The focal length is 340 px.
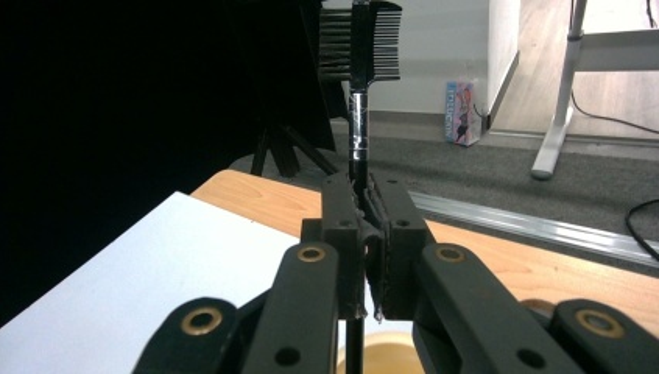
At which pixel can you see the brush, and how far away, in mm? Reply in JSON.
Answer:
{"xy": [359, 117], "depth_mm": 108}

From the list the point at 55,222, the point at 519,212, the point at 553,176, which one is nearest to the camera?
the point at 55,222

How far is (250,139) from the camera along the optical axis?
4.841 feet

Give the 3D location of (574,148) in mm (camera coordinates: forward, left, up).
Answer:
(1319, -957, 150)

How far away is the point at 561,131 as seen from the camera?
4.441 feet

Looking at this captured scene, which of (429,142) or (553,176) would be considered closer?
(553,176)

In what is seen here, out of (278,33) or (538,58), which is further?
(538,58)

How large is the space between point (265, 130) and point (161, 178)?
501mm

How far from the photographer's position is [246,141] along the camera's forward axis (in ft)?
4.790

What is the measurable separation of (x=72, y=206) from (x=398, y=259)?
1.177 m

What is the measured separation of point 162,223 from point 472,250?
1.435 ft

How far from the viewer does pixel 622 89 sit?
1518mm

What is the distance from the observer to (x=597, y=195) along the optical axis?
1120 mm

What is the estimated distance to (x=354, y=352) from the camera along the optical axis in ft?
0.311

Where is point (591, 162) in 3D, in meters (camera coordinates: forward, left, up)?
(1.241, -0.964, 0.089)

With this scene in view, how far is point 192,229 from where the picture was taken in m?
0.488

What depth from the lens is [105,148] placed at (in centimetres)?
101.2

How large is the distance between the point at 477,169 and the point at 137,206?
4.165 feet
